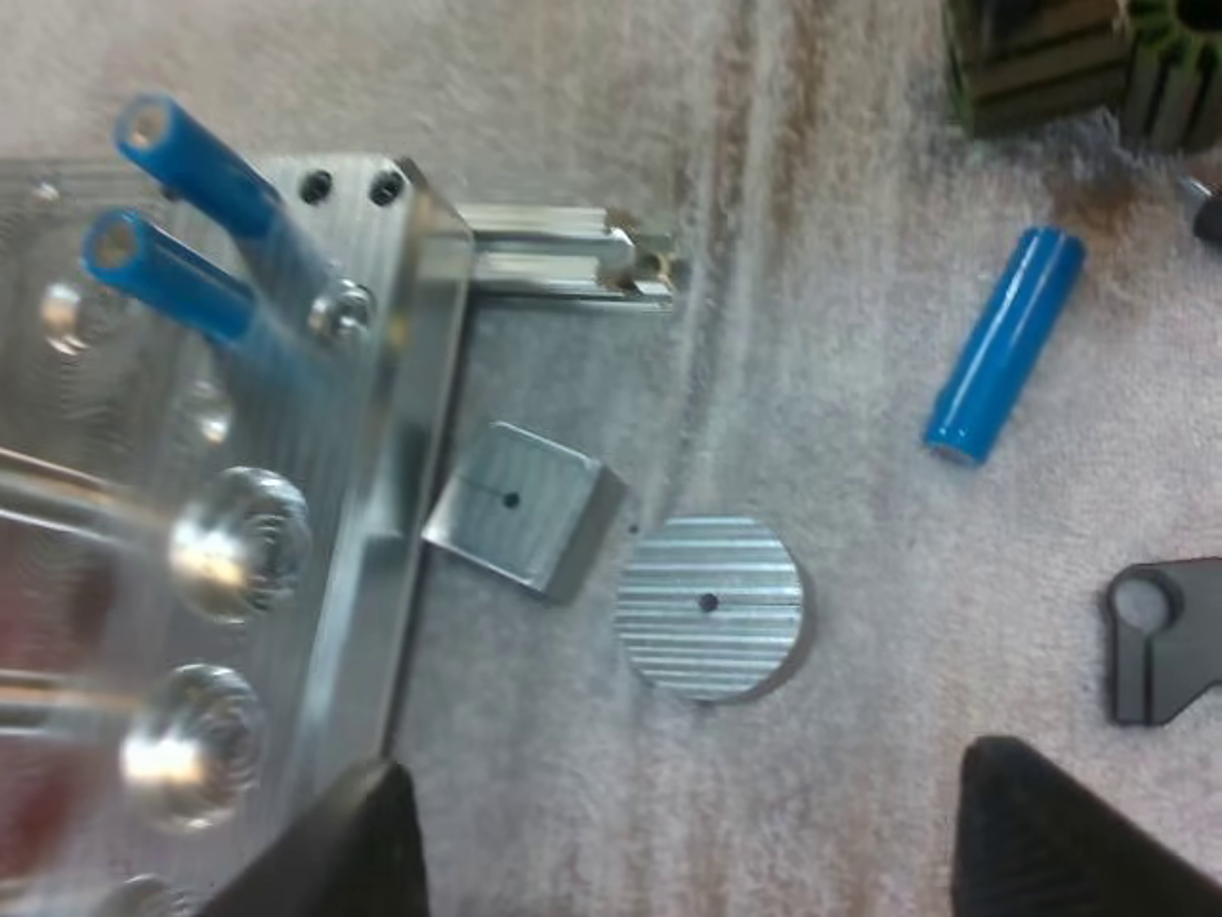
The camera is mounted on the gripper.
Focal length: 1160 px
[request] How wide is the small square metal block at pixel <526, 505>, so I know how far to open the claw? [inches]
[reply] 1.8 inches
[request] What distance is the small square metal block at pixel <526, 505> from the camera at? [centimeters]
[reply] 31.8 centimeters
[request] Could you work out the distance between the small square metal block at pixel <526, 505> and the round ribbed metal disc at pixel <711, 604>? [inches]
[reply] 2.3 inches
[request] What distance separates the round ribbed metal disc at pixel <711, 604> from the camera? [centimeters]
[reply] 29.8 centimeters
